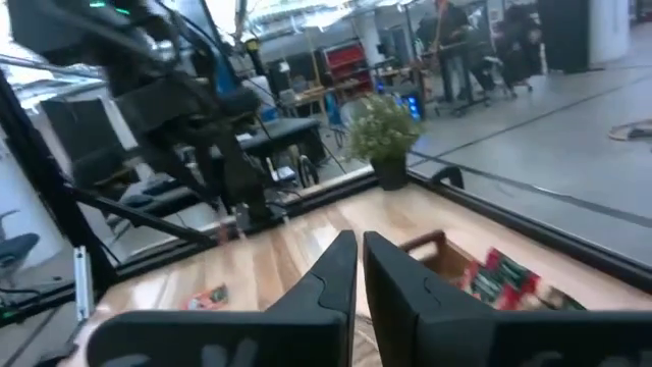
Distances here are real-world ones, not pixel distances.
Input: how far away is the spot at 535,128 from the spot at 381,51
Answer in a sentence.
Output: distance from the spot at 381,51 to the spot at 535,128 is roughly 2.00 m
Input: From the camera's viewpoint, is the spot at 381,51 closer in than the spot at 611,199? True or false?
Output: false
Input: Work out how far the spot at 250,294 is from the camera's viewpoint. Answer in a sentence.
Output: Looking through the camera, the spot at 250,294 is about 0.54 m away.
Input: Which one is farther, camera-wise: the spot at 426,103 or the spot at 563,133? Answer in a sentence.
Output: Between the spot at 426,103 and the spot at 563,133, the greater distance from the camera belongs to the spot at 426,103.
Input: distance camera the spot at 292,245
Answer in a sentence.
Output: Relative to the camera, the spot at 292,245 sits at a depth of 0.66 m.
Input: Next, the distance between the spot at 611,199 and the spot at 250,294. Answer in a sentence.
Output: The vector from the spot at 611,199 to the spot at 250,294 has a length of 2.31 m.
